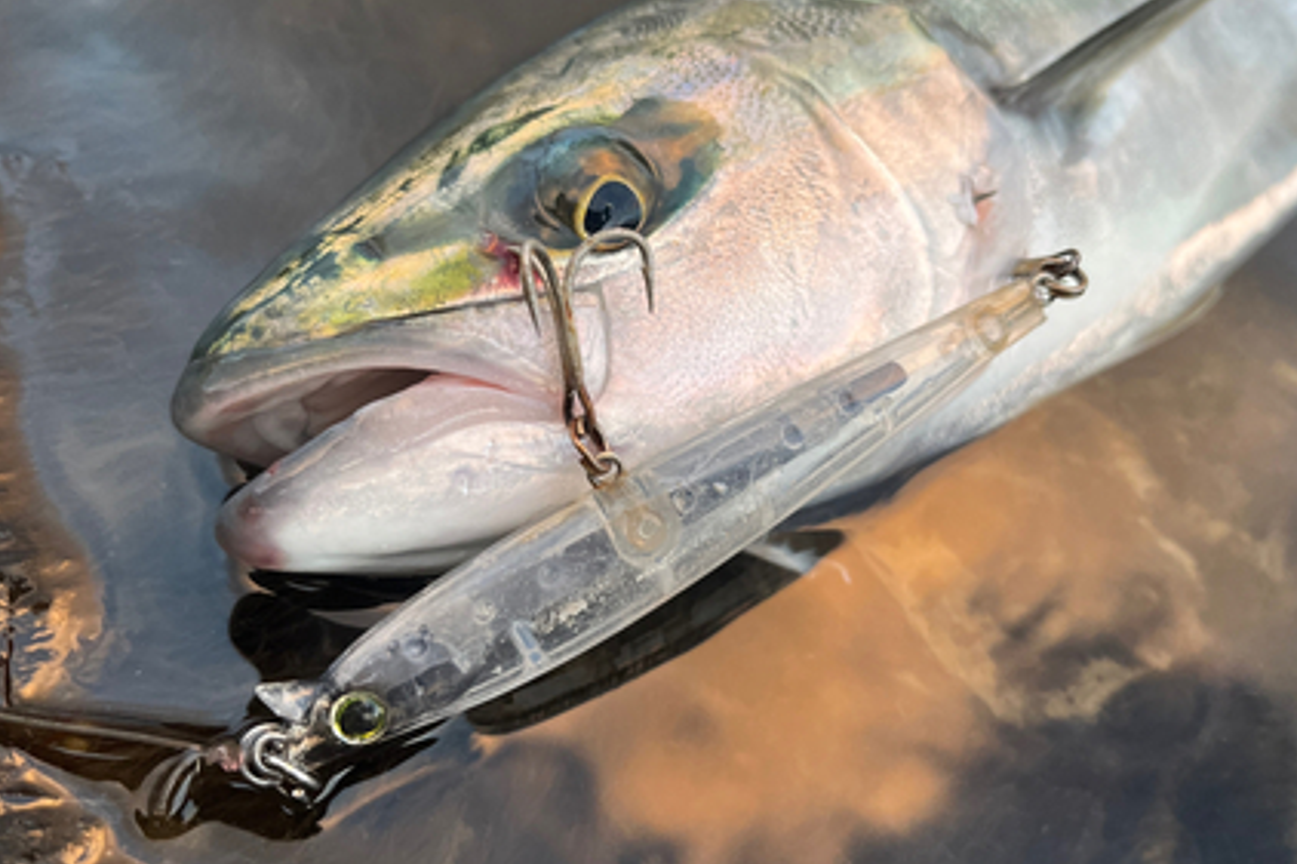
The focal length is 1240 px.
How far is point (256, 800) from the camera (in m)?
0.16
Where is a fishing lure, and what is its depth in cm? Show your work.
Location: (628, 542)
Endpoints: (241, 770), (1083, 278)
Size in the image = √((1083 - 241)² + (770 - 278)²) = 975 px
True size ≈ 12.5 cm
Distance = focal length × true size / size in the image = 1240 × 12.5 / 975 = 15.9 cm
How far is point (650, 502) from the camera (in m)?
0.16
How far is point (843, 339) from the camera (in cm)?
17.8
